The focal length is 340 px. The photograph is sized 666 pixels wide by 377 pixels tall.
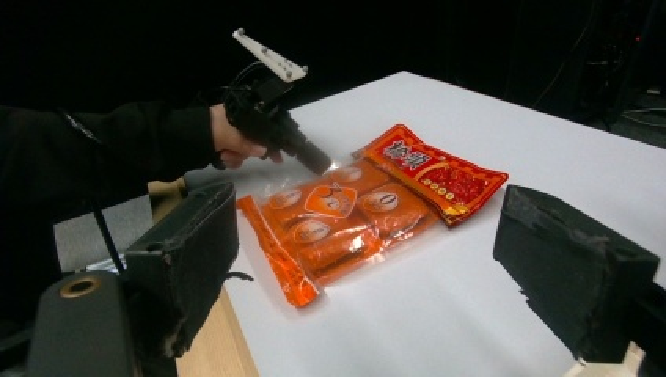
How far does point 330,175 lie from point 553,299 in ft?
1.18

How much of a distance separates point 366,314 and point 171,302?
9.19 inches

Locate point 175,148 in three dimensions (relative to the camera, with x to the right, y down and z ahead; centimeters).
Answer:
(-18.2, -4.6, 39.5)

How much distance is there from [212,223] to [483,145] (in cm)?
44.7

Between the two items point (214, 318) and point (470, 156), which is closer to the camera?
point (214, 318)

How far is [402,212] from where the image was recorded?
350 millimetres

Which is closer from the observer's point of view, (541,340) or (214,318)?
(541,340)

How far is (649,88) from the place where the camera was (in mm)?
1800

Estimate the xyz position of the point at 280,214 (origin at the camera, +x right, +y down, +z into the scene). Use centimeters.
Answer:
(-5.8, 3.0, 38.1)

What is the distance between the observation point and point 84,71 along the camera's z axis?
0.96 m

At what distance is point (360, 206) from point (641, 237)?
252mm

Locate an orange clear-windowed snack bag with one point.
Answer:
[338, 225]

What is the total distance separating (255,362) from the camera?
10.06 inches

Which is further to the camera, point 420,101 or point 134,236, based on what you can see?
point 134,236

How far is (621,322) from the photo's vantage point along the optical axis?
62mm

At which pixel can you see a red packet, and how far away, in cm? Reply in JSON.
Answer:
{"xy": [439, 168], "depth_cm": 39.3}

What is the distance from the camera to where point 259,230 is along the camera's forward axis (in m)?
0.37

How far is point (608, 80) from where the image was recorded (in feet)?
5.03

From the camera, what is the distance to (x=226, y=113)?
15.15 inches
